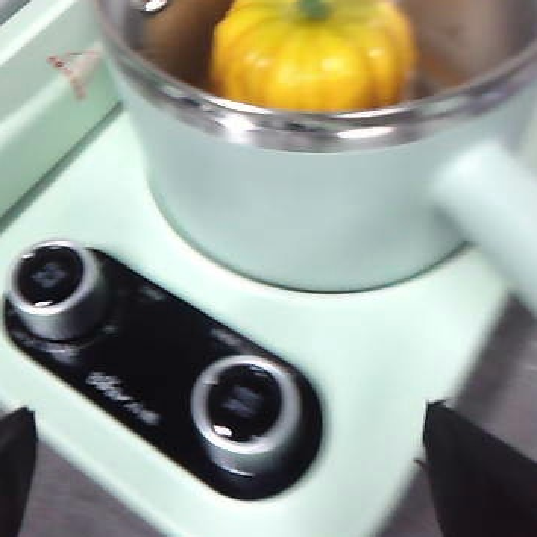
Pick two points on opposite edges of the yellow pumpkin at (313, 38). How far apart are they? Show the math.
Physical size ≈ 7.8 cm
Edge pixels: (214, 38), (413, 38)
Apparent size = 413 − 214 = 199 px
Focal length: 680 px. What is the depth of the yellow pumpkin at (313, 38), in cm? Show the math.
Distance = focal length × physical size ÷ apparent size = 680 × 7.8 ÷ 199 = 26.7 cm
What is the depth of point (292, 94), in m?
0.254
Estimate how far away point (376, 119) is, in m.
0.182
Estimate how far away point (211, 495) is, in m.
0.218
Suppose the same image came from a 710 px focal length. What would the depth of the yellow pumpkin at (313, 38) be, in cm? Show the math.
Distance = focal length × physical size ÷ apparent size = 710 × 7.8 ÷ 199 = 27.8 cm
